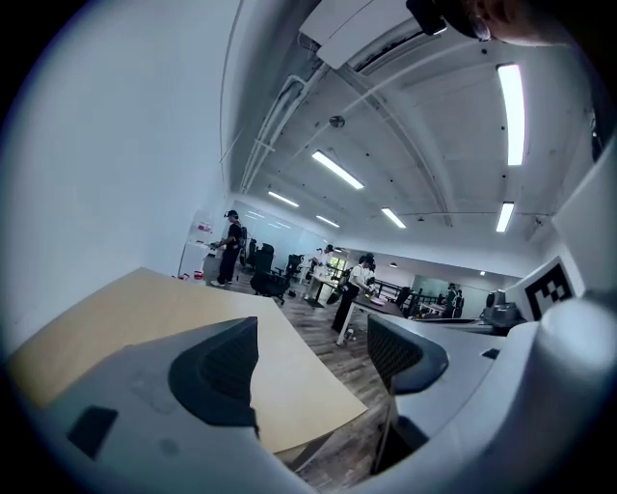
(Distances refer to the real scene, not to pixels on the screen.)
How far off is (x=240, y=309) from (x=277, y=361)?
1.370 ft

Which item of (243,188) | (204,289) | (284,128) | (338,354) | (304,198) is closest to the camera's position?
(204,289)

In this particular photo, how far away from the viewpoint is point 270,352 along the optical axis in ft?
1.63

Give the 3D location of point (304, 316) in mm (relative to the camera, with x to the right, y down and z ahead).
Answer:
(-88, 1287, 2544)

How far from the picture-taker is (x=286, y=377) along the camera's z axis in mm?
389

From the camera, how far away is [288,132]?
8.463 feet

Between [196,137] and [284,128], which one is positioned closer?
[196,137]

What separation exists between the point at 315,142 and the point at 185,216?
278.9cm

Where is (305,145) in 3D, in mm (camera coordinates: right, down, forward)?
(-60, -1635, 2045)

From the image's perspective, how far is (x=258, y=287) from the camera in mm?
2212

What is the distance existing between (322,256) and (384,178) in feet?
8.23

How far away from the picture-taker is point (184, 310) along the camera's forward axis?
51.5 cm

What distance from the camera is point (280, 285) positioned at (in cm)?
267.5

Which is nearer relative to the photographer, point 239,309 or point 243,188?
point 239,309

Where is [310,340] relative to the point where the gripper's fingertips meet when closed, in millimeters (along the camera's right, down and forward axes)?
(19, 1225, 1703)

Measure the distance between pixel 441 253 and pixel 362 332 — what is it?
3.39m

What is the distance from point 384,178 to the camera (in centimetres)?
300.8

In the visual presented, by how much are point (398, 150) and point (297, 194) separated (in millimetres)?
3448

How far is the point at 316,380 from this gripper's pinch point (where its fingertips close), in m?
0.51

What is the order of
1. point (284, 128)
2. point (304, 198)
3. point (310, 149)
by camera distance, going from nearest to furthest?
point (284, 128) → point (310, 149) → point (304, 198)

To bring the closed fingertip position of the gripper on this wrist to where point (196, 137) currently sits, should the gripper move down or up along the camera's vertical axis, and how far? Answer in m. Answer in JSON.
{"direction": "up", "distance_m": 0.848}

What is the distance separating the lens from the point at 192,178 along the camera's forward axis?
40.94 inches

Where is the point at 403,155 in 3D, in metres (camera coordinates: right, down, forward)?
(1.744, -1.696, 2.149)

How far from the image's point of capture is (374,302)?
6.822 ft

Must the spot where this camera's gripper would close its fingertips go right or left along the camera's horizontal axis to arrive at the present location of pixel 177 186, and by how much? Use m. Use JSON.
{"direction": "left", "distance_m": 1.002}

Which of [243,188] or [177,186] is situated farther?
[243,188]

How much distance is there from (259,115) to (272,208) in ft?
9.61
